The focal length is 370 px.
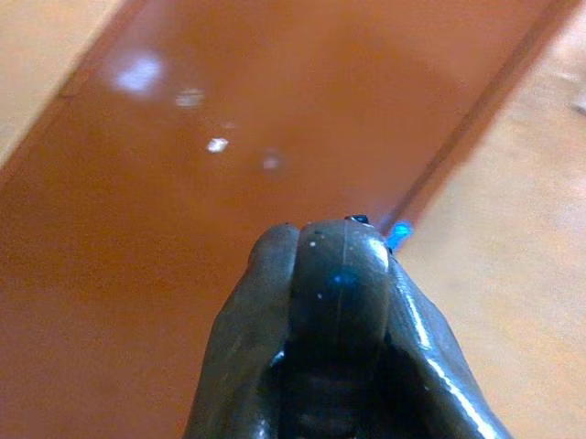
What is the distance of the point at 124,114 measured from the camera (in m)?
0.832

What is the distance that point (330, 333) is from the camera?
0.192 feet

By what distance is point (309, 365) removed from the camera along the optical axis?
5.9cm

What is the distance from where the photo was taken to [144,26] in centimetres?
82.2

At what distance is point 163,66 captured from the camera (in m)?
0.824

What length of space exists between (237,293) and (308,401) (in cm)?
2.3

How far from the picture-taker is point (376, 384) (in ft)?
0.203

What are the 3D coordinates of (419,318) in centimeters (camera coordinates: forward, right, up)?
(6.4, 2.2, -1.8)

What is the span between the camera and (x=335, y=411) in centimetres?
6.1

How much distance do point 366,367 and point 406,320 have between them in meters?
0.010

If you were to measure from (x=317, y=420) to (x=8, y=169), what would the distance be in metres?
1.028

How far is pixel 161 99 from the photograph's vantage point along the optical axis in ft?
2.707

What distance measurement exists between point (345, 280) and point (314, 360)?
14 millimetres

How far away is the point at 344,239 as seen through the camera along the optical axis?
6.4 cm

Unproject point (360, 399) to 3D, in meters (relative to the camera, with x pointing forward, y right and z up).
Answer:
(0.062, 0.011, -0.031)

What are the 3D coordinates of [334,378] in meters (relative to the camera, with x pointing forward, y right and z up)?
(0.060, 0.006, -0.027)
